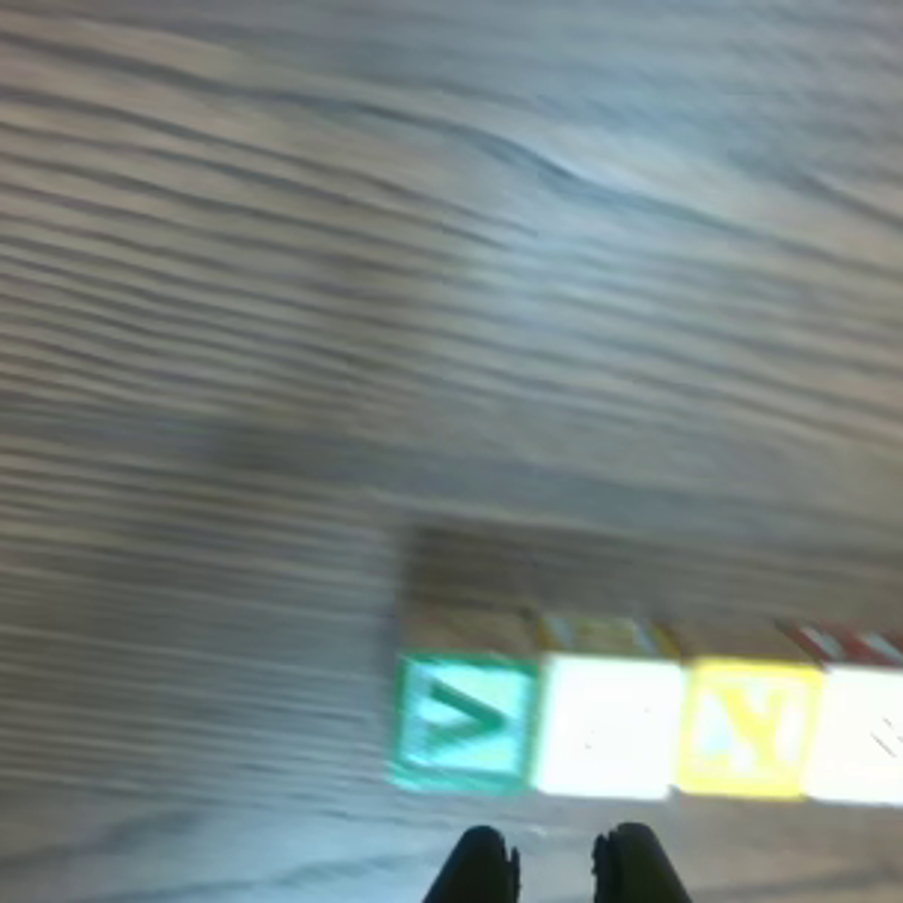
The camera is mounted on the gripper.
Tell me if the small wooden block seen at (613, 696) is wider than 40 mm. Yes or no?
No.

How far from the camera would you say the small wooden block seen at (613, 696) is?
199 mm.

